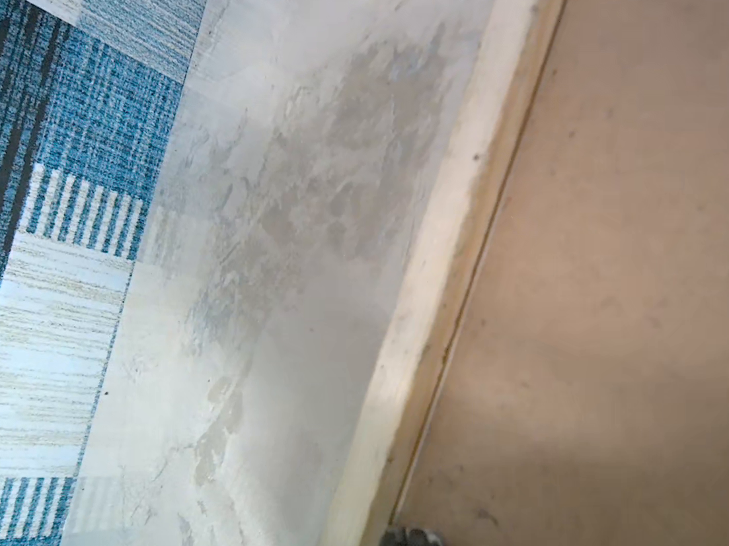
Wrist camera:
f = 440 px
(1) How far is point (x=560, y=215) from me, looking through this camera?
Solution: Approx. 3.7 inches.
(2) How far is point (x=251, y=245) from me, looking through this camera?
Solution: Approx. 9.7 inches.
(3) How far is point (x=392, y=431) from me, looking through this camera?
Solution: Approx. 4.4 inches.
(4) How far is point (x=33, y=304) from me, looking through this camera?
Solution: Approx. 20.6 inches.
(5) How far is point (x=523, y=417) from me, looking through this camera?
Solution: Approx. 3.5 inches.
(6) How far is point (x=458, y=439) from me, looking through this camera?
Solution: Approx. 4.0 inches.
